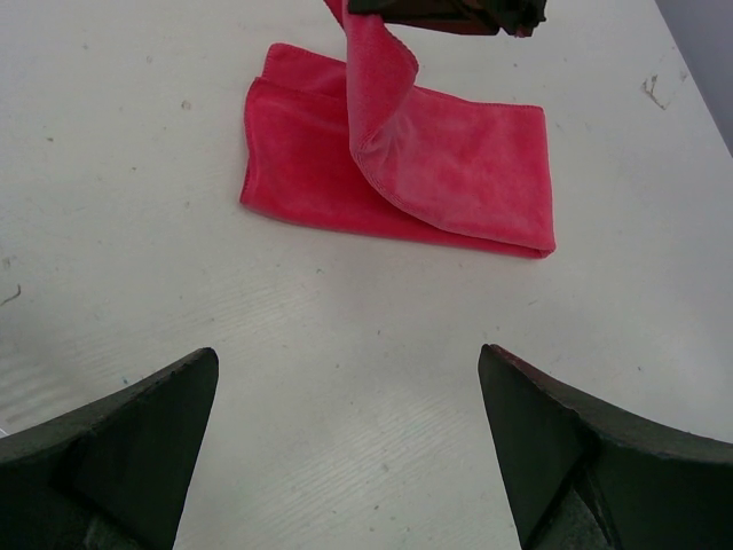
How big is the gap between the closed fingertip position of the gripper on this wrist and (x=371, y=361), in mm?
218

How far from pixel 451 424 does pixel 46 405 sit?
0.963ft

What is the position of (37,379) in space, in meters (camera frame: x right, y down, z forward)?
(-0.218, 0.065, 0.285)

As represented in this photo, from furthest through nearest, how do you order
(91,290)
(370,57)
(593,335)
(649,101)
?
1. (649,101)
2. (593,335)
3. (91,290)
4. (370,57)

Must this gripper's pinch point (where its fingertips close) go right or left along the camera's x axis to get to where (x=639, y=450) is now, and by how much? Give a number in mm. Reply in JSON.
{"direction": "right", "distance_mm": 47}

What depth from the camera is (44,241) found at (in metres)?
0.303

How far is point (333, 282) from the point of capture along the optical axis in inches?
14.38

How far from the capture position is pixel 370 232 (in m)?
0.378

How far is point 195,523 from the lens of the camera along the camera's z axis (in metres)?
0.298

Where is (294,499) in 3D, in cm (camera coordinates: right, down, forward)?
(-5.7, 16.0, 32.2)

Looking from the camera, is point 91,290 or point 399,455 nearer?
point 91,290

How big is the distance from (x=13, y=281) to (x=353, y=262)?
23.7 centimetres

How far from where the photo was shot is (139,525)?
9.5 cm

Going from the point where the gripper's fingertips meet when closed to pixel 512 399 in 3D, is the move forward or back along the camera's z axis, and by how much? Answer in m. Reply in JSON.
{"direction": "back", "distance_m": 0.033}

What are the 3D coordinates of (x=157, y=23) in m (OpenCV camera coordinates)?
(-0.177, -0.208, 0.360)

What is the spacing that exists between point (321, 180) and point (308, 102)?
0.235 feet

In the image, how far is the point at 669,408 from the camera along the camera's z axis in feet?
1.504

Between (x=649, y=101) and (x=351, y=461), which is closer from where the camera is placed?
(x=351, y=461)

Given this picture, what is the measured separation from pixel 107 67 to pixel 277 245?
189 millimetres

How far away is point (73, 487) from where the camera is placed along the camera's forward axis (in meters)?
0.075

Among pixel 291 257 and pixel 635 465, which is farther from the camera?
pixel 291 257

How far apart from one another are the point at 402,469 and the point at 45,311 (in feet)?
0.920

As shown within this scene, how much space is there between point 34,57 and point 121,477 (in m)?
0.368

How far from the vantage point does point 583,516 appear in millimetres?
79

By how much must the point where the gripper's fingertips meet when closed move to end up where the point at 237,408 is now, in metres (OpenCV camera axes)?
(-0.090, 0.069, 0.173)

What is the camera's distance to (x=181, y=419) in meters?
0.117

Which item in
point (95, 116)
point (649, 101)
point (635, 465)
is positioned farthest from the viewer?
point (649, 101)
